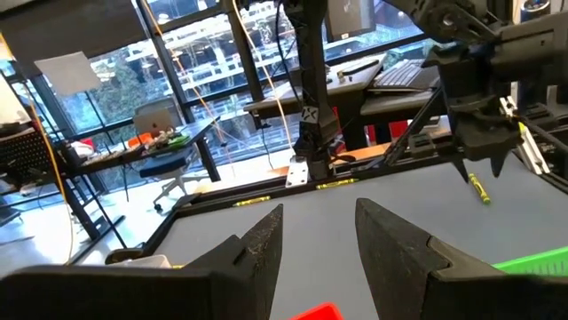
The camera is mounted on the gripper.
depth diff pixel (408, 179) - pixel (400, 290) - 502 millimetres
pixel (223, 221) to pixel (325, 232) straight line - 241 millimetres
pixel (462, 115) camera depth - 394 millimetres
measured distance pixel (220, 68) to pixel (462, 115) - 3184 millimetres
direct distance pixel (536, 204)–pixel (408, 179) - 200 millimetres
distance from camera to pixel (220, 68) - 3246 millimetres
